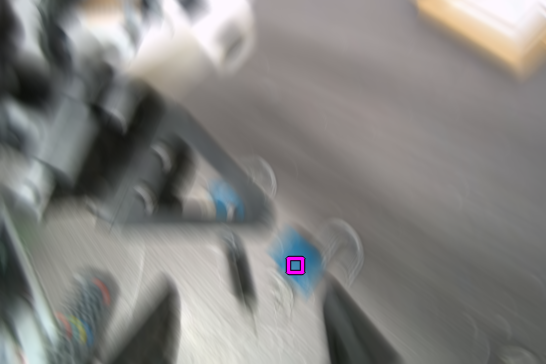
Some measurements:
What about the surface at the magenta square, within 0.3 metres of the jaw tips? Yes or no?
Yes

